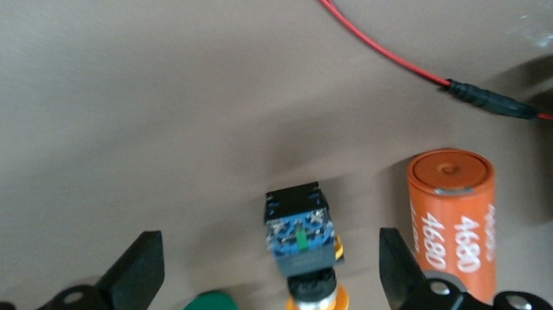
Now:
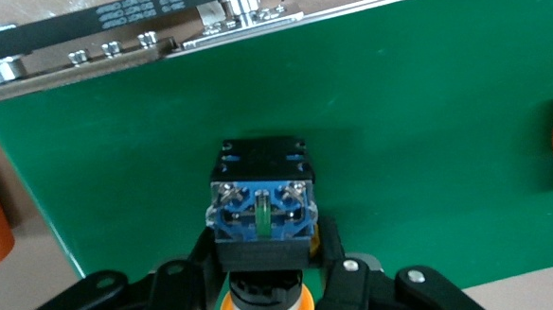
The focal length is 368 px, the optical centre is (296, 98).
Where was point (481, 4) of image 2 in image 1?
out of view
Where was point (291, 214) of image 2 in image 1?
moved
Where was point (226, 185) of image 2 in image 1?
moved
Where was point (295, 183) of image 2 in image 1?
moved
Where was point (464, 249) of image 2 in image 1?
out of view
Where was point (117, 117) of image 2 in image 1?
out of view
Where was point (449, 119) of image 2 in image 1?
out of view
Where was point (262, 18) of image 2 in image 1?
out of view
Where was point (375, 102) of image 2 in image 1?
out of view
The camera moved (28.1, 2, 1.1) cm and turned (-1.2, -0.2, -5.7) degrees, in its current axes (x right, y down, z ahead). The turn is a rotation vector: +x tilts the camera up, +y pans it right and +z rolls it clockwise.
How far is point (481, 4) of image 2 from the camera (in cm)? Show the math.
In image 1: out of view, so can't triangulate
Depth: about 13.6 cm
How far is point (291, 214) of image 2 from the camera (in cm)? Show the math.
In image 1: it moved, so can't triangulate
Depth: about 12.9 cm
